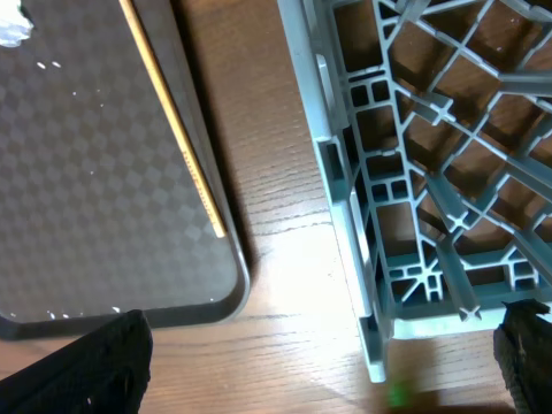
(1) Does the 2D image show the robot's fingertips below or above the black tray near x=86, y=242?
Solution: Below
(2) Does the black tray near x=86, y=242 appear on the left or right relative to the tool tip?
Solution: Left
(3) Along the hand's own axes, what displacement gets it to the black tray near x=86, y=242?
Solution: 20.4 centimetres left, 9.3 centimetres down and 20.9 centimetres forward
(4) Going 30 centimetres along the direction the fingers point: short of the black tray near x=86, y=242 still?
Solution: No
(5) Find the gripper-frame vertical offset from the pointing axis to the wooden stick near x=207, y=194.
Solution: 4.3 centimetres down
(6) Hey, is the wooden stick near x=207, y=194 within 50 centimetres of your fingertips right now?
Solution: Yes
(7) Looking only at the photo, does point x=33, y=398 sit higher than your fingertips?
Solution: No
